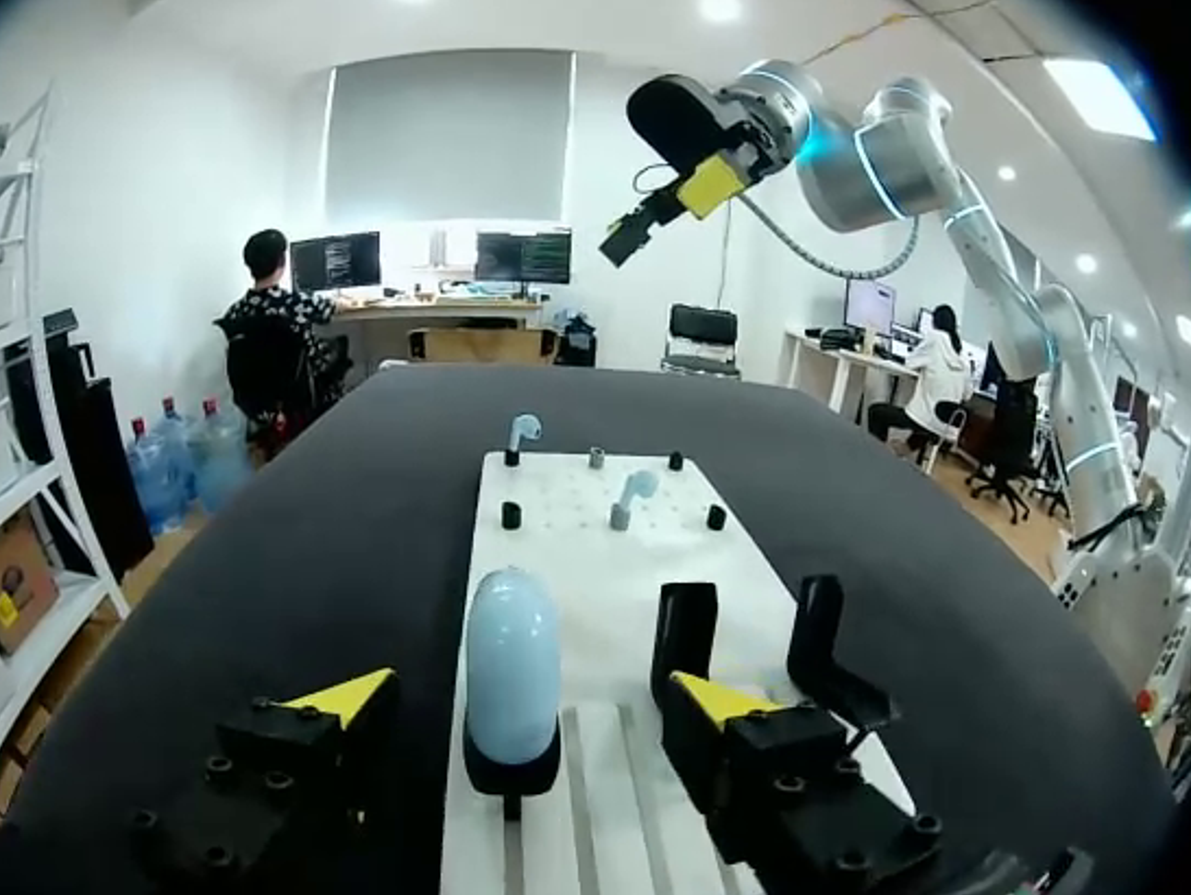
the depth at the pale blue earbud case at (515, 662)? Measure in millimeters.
The depth is 105mm.
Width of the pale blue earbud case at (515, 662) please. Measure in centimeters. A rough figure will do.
Around 2cm across.
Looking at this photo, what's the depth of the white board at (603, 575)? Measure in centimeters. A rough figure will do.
22cm.
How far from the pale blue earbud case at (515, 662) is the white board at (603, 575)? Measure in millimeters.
approx 118mm
